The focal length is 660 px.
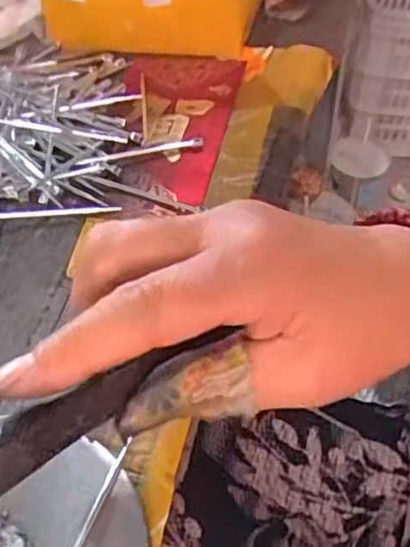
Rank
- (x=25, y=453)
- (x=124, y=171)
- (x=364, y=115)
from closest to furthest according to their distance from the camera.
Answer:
(x=25, y=453), (x=124, y=171), (x=364, y=115)

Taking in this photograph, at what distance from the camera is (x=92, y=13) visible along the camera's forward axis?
0.476 m

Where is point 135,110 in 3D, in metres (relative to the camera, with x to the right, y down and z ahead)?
(-0.048, -0.111, 0.451)

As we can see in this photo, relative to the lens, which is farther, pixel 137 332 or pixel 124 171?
pixel 124 171

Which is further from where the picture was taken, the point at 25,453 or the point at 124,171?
the point at 124,171

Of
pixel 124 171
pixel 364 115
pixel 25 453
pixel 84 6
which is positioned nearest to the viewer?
pixel 25 453

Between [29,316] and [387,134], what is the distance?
3.699 ft

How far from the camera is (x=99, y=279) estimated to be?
214 millimetres

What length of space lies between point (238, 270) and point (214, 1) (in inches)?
12.15

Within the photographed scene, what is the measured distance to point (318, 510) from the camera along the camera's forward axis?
41.5 centimetres

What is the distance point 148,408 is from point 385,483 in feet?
0.838

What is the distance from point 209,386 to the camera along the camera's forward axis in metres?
0.220

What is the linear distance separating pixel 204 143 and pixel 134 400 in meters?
0.235

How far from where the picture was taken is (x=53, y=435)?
7.97 inches

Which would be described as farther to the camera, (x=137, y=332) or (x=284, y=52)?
(x=284, y=52)

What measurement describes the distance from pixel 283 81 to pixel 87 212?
0.578ft

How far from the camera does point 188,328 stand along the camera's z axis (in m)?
0.202

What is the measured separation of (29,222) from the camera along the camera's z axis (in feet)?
1.274

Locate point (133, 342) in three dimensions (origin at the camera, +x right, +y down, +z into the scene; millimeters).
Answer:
(-22, 21, 197)

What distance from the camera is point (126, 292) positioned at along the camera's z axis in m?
0.199

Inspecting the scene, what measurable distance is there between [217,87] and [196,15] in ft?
0.172

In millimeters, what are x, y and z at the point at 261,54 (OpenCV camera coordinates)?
(41, -161, 489)

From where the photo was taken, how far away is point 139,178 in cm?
40.6
